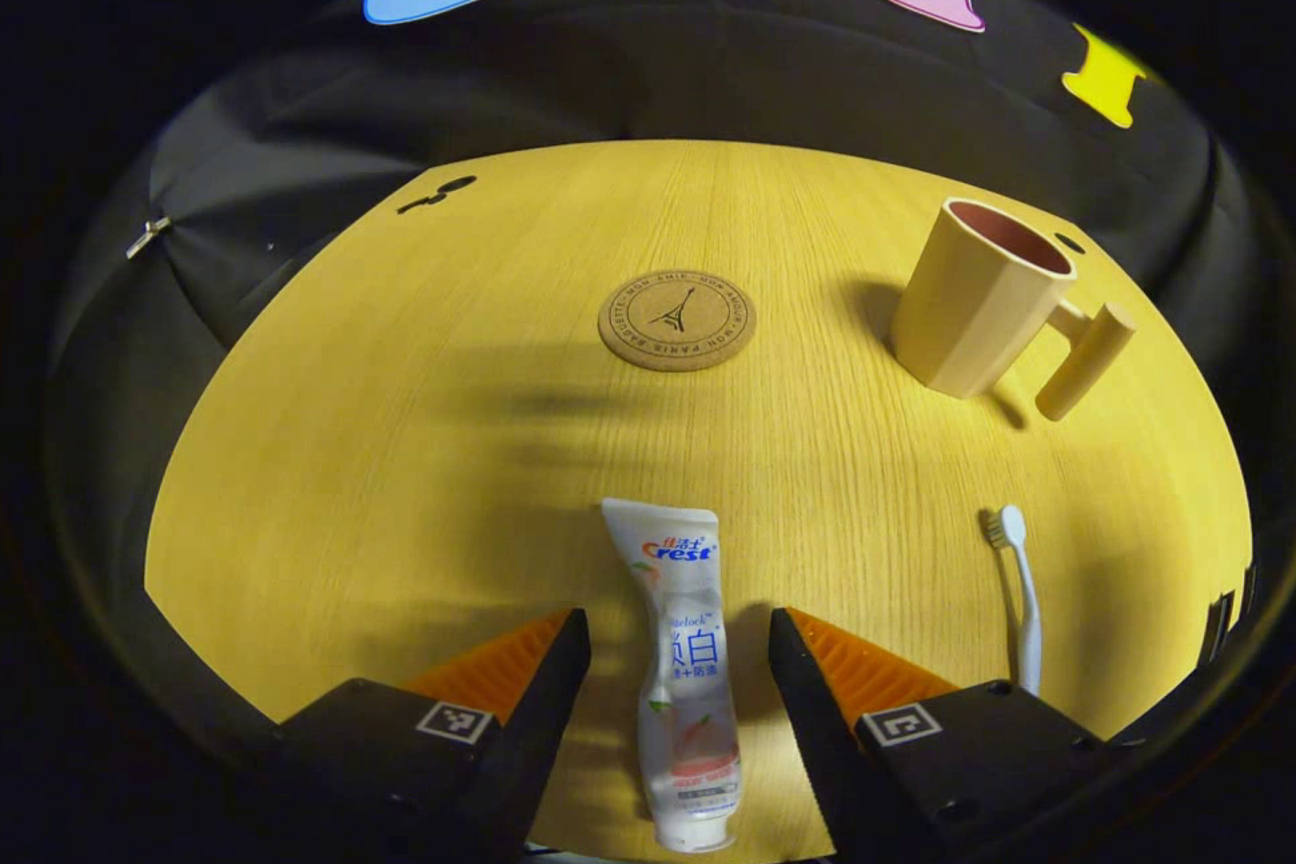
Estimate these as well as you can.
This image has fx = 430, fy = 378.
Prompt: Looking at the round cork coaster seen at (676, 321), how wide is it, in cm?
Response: 9.0 cm

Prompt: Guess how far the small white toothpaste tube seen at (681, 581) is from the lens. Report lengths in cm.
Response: 13.4 cm

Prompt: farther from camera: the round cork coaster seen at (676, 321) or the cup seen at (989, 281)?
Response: the round cork coaster

